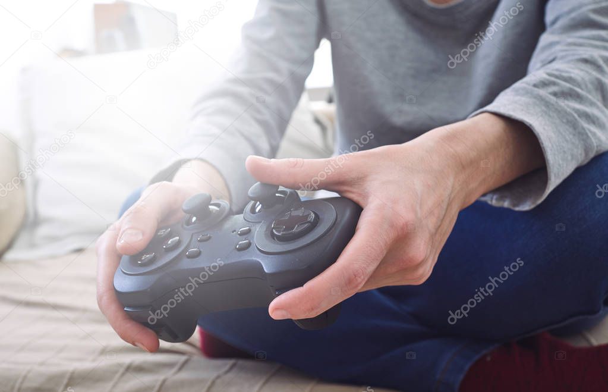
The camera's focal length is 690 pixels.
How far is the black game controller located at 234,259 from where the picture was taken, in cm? Estimated at 37.3 cm.
